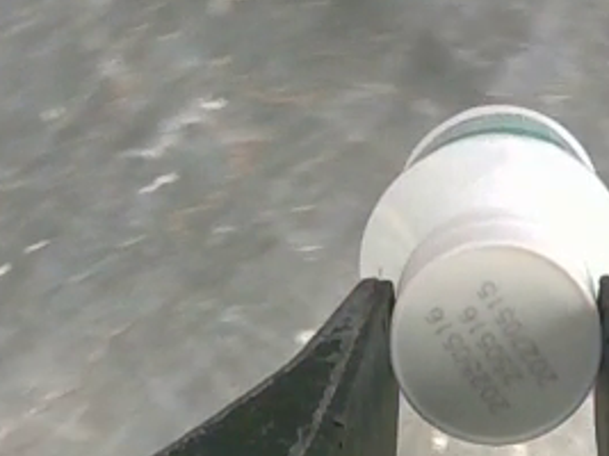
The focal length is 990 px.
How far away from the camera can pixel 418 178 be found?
15.9 cm

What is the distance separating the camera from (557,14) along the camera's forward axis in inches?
15.26

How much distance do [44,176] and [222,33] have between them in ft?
0.257

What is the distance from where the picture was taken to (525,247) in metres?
0.126

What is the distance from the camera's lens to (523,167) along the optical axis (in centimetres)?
15.2

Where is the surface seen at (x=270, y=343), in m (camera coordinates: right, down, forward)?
(-0.010, 0.041, 0.366)

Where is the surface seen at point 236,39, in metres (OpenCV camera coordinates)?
(-0.023, -0.069, 0.368)

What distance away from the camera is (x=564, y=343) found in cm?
12.7

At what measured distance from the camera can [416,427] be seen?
373 millimetres

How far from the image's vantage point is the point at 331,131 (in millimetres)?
372

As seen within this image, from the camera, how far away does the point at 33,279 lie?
35.6 centimetres

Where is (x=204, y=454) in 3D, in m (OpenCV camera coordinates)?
(-0.008, 0.019, 0.088)

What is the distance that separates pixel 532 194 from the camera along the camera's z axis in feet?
0.487

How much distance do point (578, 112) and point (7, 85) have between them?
8.27 inches
